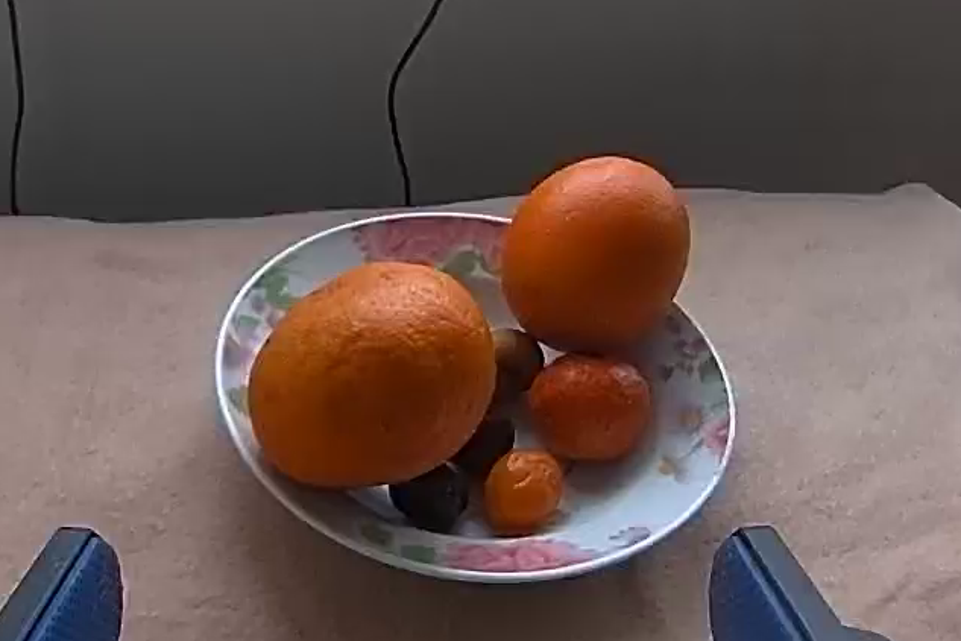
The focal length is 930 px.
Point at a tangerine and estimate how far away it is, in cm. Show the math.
Location: (589, 409)
Edges: (526, 401), (650, 417)
Apparent span = sqrt((650 - 526)^2 + (417 - 401)^2) = 125 px
Real span: about 4.2 cm
Distance = focal length * real span / apparent span = 930 * 4.2 / 125 = 31.2 cm
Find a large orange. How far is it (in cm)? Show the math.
Location: (371, 382)
Edges: (249, 375), (494, 375)
Apparent span = 494 - 249 = 245 px
Real span: about 6.7 cm
Distance = focal length * real span / apparent span = 930 * 6.7 / 245 = 25.4 cm
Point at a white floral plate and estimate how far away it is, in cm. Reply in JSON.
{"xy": [615, 512], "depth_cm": 28.1}
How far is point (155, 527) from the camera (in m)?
0.280
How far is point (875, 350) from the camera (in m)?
0.393
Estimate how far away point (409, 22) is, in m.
0.531
